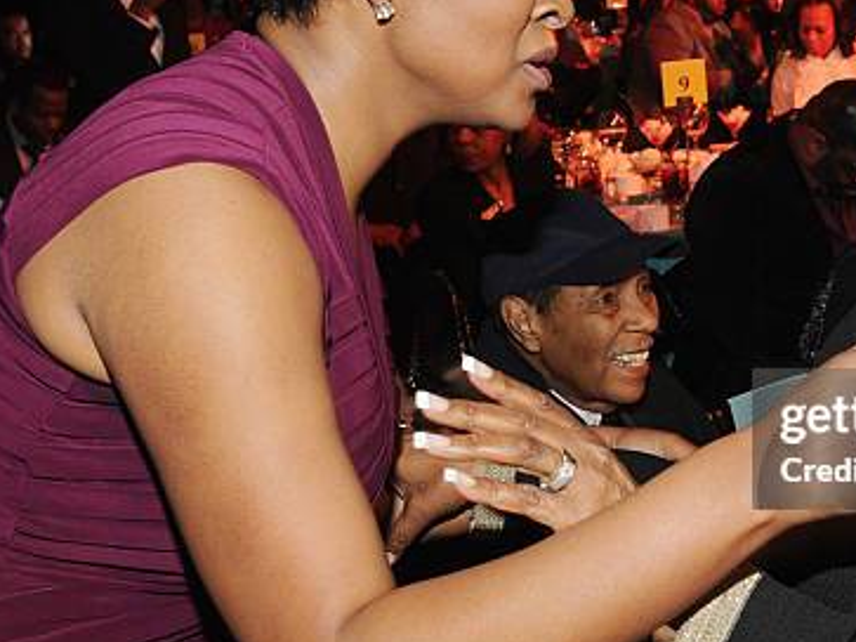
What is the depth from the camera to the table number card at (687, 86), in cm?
672.3
